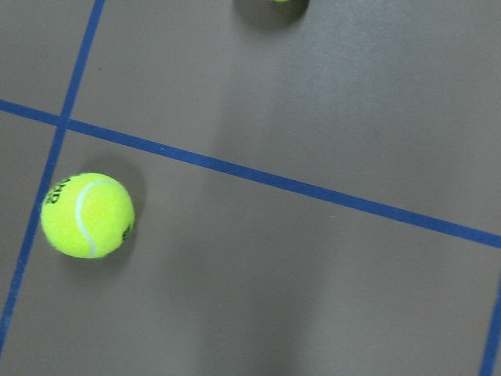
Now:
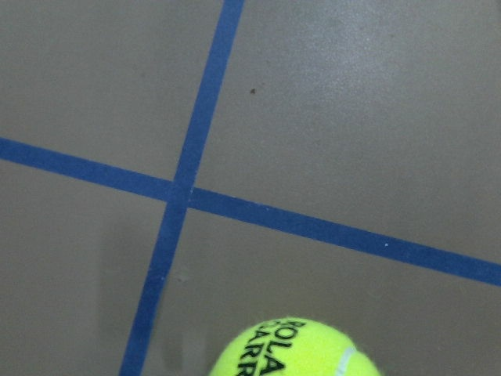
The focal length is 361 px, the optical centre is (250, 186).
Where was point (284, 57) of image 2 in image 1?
[117, 50]
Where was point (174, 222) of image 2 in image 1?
[60, 136]
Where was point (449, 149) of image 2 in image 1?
[199, 98]
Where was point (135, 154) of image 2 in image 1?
[42, 102]
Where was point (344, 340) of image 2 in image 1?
[112, 180]
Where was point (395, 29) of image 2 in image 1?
[176, 34]
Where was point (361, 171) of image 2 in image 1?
[153, 110]
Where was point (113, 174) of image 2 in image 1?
[31, 112]
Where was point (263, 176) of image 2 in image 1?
[104, 113]
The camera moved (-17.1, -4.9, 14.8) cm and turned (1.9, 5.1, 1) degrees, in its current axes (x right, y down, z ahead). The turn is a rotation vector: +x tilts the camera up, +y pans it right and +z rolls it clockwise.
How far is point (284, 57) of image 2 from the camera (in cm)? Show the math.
In image 1: (117, 50)
Lens distortion: small
With the camera's turn undone = (117, 50) rotated by (-1.9, -5.1, -1) degrees = (79, 61)
Disparity in x = 79 - 284 = -205 px
Pixels from centre = 79 - 250 = -171 px
Depth = (focal length × move right - pixels from centre × move ahead) / disparity = (361 × (-17.1) - (-171) × 14.8) / (-205) = (-6173.1 - (-2530.8)) / (-205) = -3642.3 / (-205) = 17.8 cm
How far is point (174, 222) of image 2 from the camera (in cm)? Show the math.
In image 1: (60, 136)
Lens distortion: small
With the camera's turn undone = (60, 136) rotated by (-1.9, -5.1, -1) degrees = (17, 150)
Disparity in x = 17 - 174 = -157 px
Pixels from centre = 17 - 250 = -233 px
Depth = (focal length × move right - pixels from centre × move ahead) / disparity = (361 × (-17.1) - (-233) × 14.8) / (-157) = (-6173.1 - (-3448.4)) / (-157) = -2724.7 / (-157) = 17.4 cm
